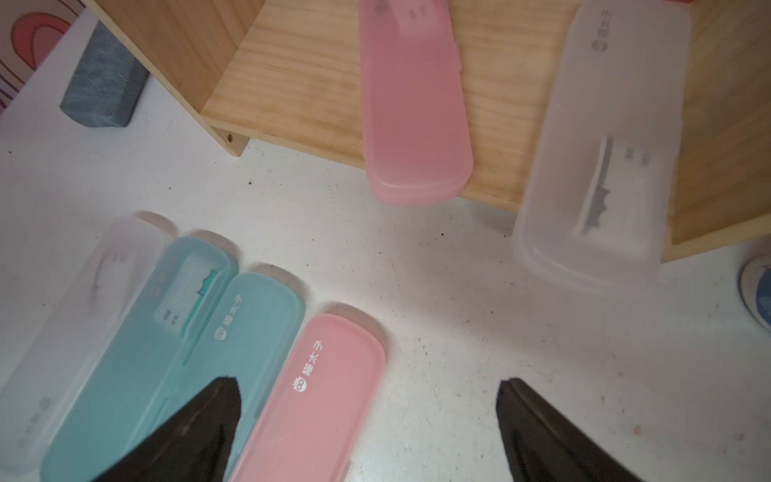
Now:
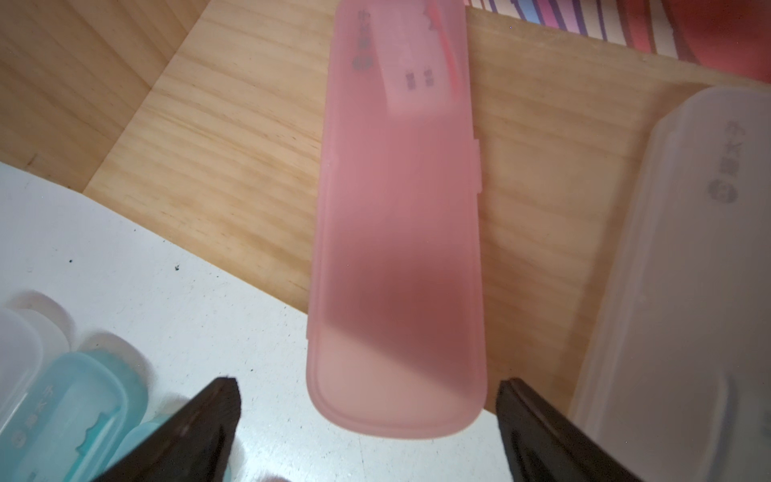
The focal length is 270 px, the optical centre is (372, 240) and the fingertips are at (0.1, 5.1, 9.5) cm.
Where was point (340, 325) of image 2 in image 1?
[384, 146]
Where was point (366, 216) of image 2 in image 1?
[393, 90]
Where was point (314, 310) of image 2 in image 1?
[366, 141]
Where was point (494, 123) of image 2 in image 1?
[467, 39]
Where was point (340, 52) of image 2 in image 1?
[366, 3]
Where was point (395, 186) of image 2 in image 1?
[409, 73]
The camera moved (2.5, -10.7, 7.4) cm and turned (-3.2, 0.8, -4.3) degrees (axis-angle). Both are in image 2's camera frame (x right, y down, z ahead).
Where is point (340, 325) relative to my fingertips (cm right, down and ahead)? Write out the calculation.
Match in image 1: (384, 146)
Lens distortion: small, but non-square pixels can throw off triangulation
Depth by eye ≈ 11.7 cm
Right of the camera ≈ -1.4 cm
Down from the camera ≈ 3.4 cm
From the fingertips = (right, down, depth) − fingertips = (-1.4, 3.4, 11.7) − (0.1, 5.1, 9.5) = (-1.5, -1.7, 2.2) cm
Between the fingers? no
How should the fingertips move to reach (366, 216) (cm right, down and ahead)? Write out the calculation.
Match in image 1: (393, 90)
Lens distortion: small, but non-square pixels can throw off triangulation
Depth by eye ≈ 12.8 cm
Right of the camera = (x − centre x) × depth / focal length = (366 − 372) × 12.8 / 270 = -0.3 cm
Down from the camera = (y − centre y) × depth / focal length = (216 − 240) × 12.8 / 270 = -1.1 cm
From the fingertips = (right, down, depth) − fingertips = (-0.3, -1.1, 12.8) − (0.1, 5.1, 9.5) = (-0.4, -6.2, 3.3) cm
Between the fingers? no
